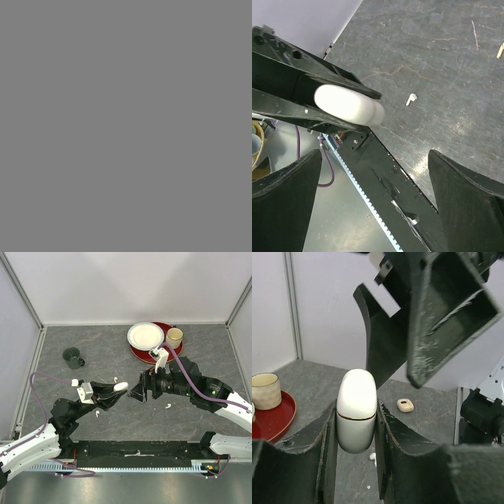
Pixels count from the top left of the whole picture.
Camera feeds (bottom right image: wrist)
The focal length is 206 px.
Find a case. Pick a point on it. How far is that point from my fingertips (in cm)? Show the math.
Where the fingertips would meet: pixel (357, 404), depth ≈ 14.9 cm
Case: pixel (356, 410), depth ≈ 10.9 cm
Ahead = object depth − fingertip depth = 10.9 − 14.9 = -4.0 cm
Right of the fingertips ≈ 0.0 cm
Down from the fingertips ≈ -0.2 cm
Total distance = √(ahead² + right² + down²) = √((-4.0)² + 0.0² + (-0.2)²) = 4.0 cm
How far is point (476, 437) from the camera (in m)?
0.464
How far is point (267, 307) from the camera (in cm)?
79.7
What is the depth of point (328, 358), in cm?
95.4
